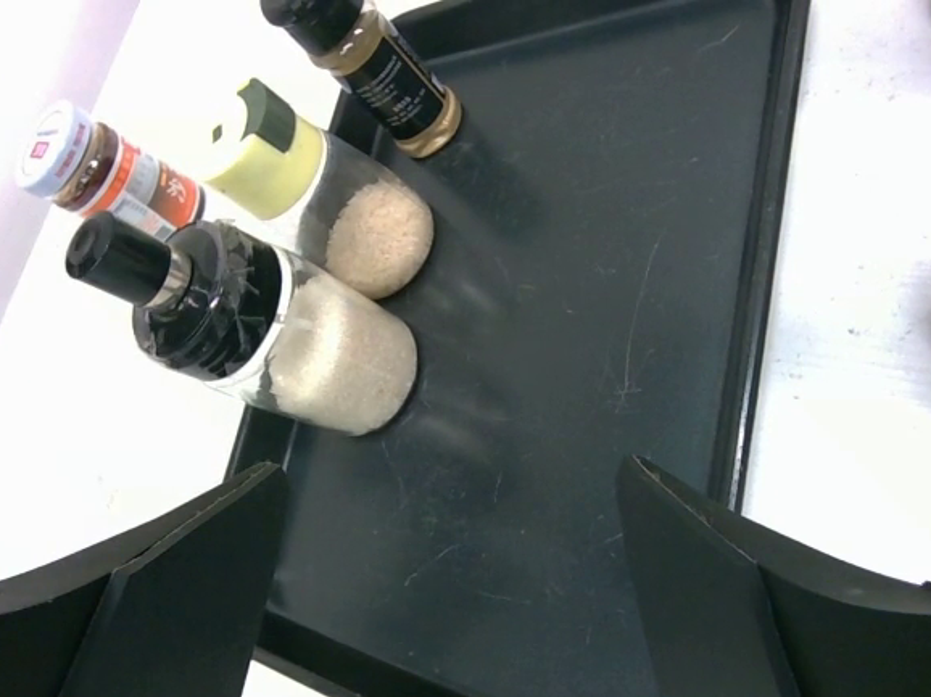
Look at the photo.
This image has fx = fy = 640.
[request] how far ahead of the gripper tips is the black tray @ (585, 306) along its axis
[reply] 117 mm
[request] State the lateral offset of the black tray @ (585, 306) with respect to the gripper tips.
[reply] right 53 mm
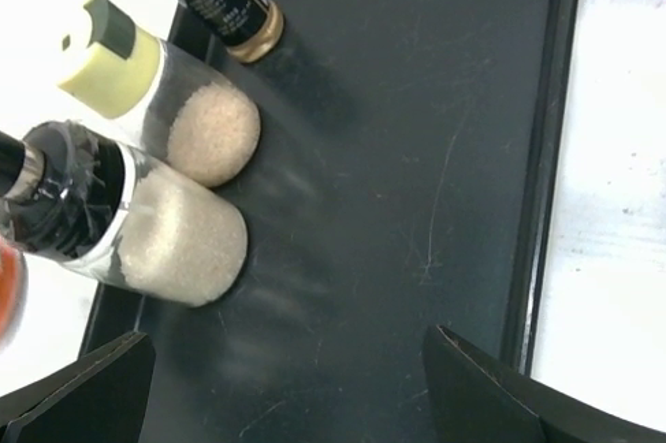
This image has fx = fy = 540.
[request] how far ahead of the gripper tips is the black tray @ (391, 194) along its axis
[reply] 112 mm
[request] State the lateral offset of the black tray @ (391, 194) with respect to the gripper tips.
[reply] right 47 mm
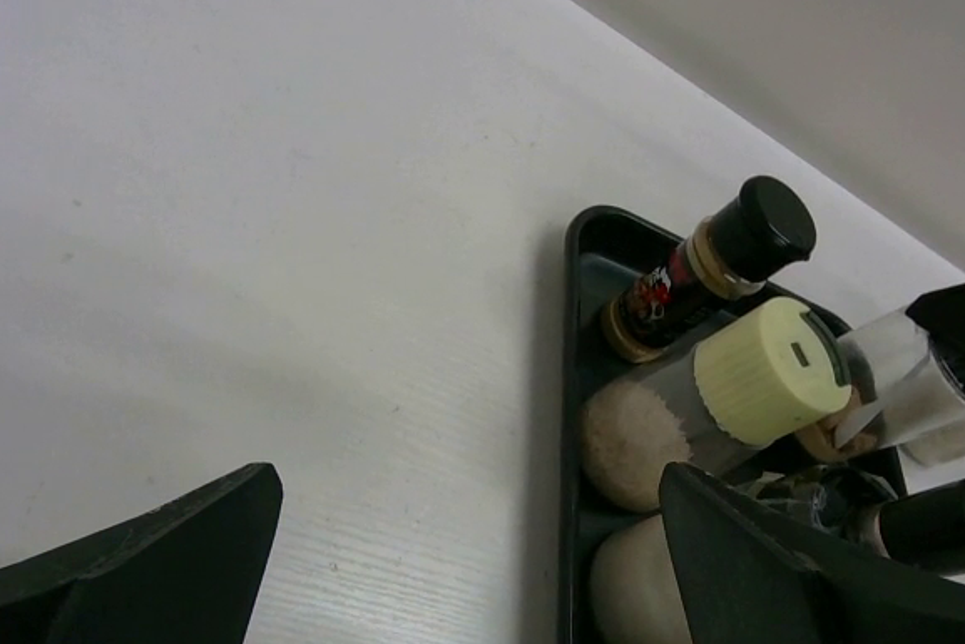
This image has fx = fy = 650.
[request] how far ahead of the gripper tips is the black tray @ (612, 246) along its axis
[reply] 217 mm
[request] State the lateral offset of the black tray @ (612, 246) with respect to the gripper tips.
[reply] right 75 mm
